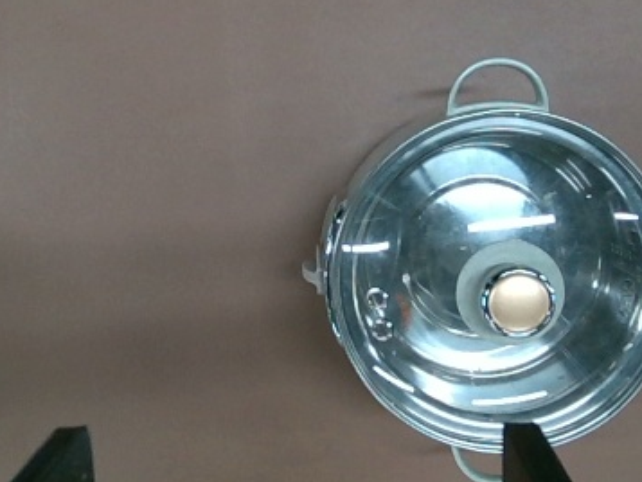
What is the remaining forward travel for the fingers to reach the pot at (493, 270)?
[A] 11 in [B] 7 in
A
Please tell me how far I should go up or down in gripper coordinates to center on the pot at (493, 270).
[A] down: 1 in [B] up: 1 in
A
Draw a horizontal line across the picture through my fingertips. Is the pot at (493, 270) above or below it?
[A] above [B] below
A
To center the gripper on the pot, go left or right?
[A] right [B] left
A
